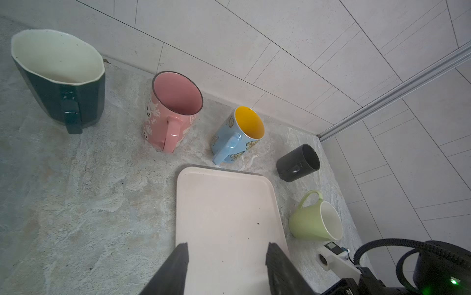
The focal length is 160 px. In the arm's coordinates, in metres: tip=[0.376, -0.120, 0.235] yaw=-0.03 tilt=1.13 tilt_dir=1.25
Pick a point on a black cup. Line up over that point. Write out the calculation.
Black cup: at (298, 163)
Where the gripper would land: (149, 267)
Gap right in the image ≈ 0.324 m
Gap up in the image ≈ 0.231 m
Image right, in the arm's axes = (cos(yaw), sin(yaw)) = (cos(-0.03), sin(-0.03)) = (1.000, -0.030)
Image up, in the arm's axes = (-sin(yaw), cos(yaw)) = (0.030, 1.000)
Move = gap right × image right + gap up × image up = 0.324 × (1.000, -0.030) + 0.231 × (0.030, 1.000) = (0.331, 0.221) m
New position = tip + move = (0.376, -0.120) + (0.331, 0.221) = (0.707, 0.101) m
Distance to move = √(0.331² + 0.221²) = 0.398 m
Lined up to begin with (within 0.02 m)? 0.398 ≥ 0.02, so no
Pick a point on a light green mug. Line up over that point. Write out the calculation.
Light green mug: at (314, 221)
Where the gripper would land: (149, 267)
Gap right in the image ≈ 0.325 m
Gap up in the image ≈ 0.083 m
Image right, in the arm's axes = (cos(yaw), sin(yaw)) = (cos(-0.03), sin(-0.03)) = (1.000, -0.030)
Image up, in the arm's axes = (-sin(yaw), cos(yaw)) = (0.030, 1.000)
Move = gap right × image right + gap up × image up = 0.325 × (1.000, -0.030) + 0.083 × (0.030, 1.000) = (0.327, 0.073) m
New position = tip + move = (0.376, -0.120) + (0.327, 0.073) = (0.703, -0.047) m
Distance to move = √(0.327² + 0.073²) = 0.335 m
Lined up to begin with (within 0.02 m)? 0.335 ≥ 0.02, so no
